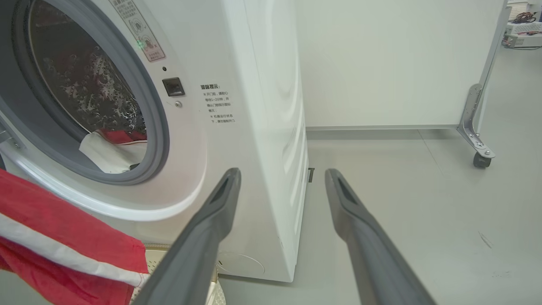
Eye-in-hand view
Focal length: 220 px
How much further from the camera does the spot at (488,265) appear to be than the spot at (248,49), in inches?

~8.4 inches

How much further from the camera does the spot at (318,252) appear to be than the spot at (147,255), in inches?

~3.1 inches

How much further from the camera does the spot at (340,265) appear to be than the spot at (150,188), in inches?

~4.9 inches

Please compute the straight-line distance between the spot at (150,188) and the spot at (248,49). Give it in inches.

~12.1 inches

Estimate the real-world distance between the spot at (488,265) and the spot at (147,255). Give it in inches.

~31.5 inches

